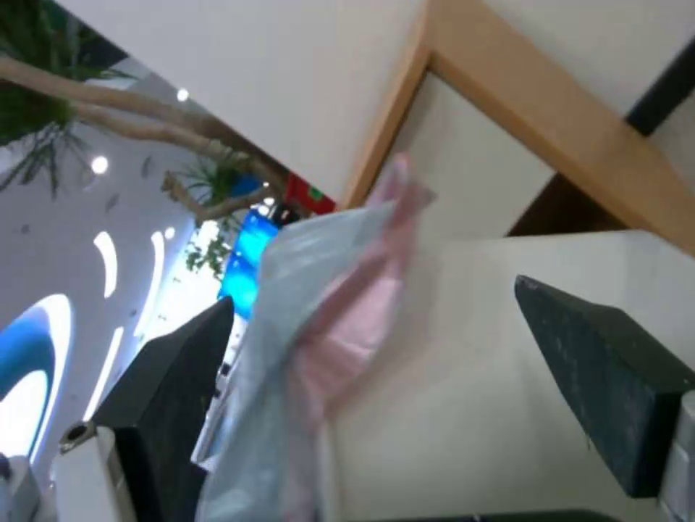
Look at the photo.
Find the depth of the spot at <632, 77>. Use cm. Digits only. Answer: 58.6
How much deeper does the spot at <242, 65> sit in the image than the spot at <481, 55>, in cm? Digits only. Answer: 32.5
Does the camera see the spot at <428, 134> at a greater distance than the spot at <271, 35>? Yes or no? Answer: no
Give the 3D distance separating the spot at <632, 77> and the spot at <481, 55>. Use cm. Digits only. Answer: 40.3
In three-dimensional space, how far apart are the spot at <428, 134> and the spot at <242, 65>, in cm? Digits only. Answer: 49.3
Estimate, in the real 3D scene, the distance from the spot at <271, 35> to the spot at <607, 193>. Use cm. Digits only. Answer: 57.7
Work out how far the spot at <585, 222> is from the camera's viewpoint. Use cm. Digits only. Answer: 58.5
